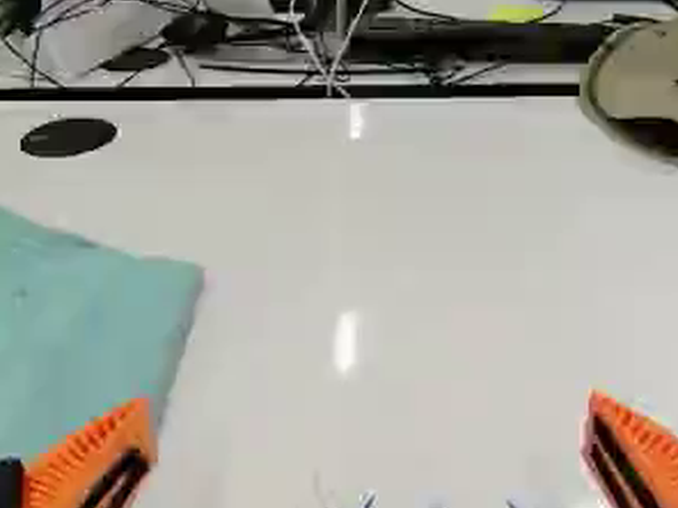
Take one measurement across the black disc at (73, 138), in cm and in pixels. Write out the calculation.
True span ~ 8.5 cm
Edge pixels: (24, 138), (113, 138)
Span in the image = 113 - 24 = 89 px
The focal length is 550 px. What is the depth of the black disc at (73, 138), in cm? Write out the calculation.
Depth = focal length * true span / span in the image = 550 * 8.5 / 89 = 52.5 cm
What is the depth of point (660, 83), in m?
0.578
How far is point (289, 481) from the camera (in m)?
0.246
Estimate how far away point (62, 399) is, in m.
0.260
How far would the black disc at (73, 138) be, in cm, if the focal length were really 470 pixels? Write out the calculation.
Depth = focal length * true span / span in the image = 470 * 8.5 / 89 = 44.9 cm
